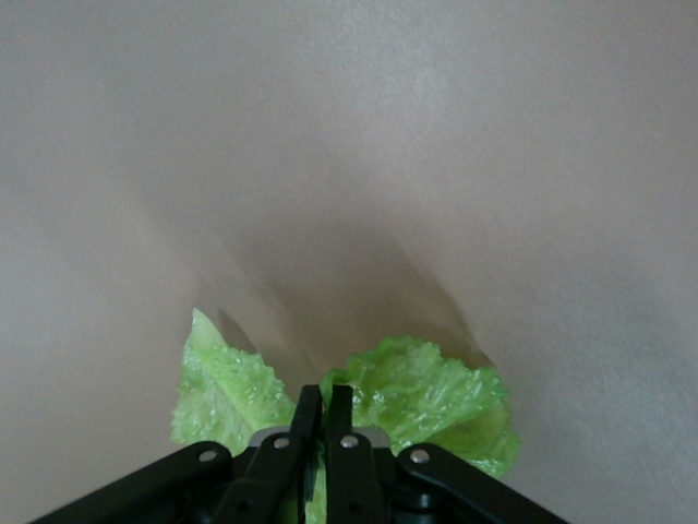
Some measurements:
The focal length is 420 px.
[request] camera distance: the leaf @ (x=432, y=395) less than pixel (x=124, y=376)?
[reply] yes
